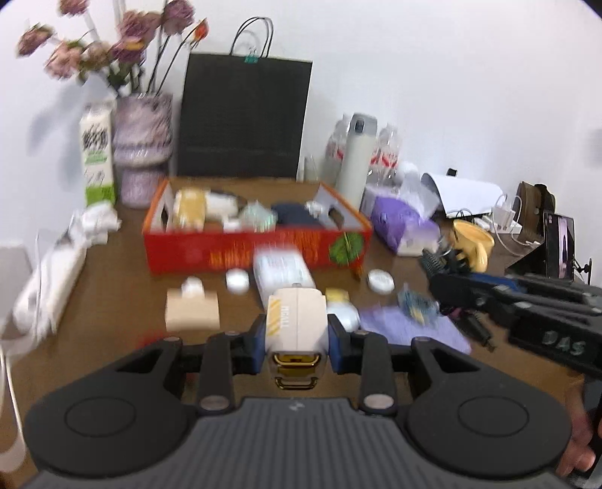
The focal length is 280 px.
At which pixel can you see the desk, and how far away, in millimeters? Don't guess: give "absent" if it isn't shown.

x=120, y=301, 294 millimeters

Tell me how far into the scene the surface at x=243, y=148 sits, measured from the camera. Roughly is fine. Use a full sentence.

The distance from the camera to the surface at x=243, y=148 is 529 millimeters.

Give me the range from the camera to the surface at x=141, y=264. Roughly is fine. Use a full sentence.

The surface at x=141, y=264 sits 363 millimeters from the camera.

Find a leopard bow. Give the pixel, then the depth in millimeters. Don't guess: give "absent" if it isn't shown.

absent

